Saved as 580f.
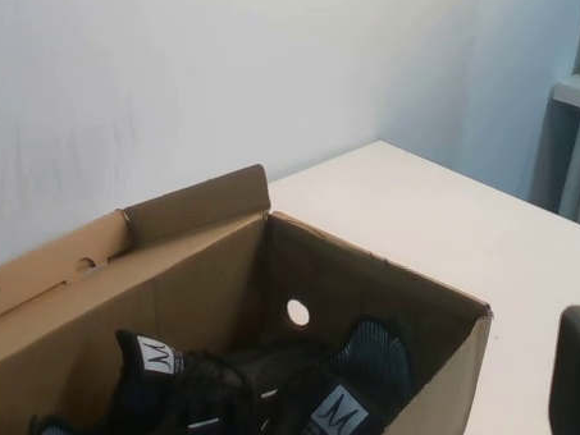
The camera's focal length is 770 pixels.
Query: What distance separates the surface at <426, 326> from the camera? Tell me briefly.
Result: 55.4 cm.
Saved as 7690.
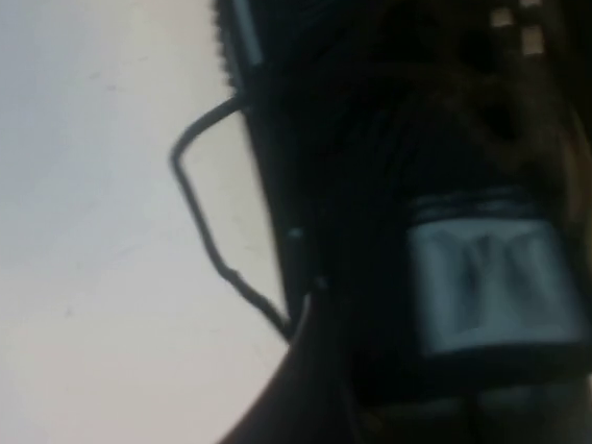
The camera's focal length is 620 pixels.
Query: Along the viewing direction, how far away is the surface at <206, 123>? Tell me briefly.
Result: Looks like 39.8 cm.
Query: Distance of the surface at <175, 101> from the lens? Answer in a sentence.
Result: It's 39.5 cm away.
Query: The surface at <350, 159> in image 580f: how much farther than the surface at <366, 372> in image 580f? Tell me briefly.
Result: Around 49.0 cm, I think.
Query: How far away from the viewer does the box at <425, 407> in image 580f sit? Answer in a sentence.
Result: It's roughly 45.9 cm from the lens.
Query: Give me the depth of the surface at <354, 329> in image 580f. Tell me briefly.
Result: Close to 53.4 cm.
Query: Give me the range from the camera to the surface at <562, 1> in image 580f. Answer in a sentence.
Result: It's about 125.4 cm away.
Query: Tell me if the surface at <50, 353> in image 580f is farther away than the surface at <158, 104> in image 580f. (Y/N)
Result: N
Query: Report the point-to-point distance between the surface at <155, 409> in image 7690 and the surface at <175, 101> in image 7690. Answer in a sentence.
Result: It's about 18.8 cm.
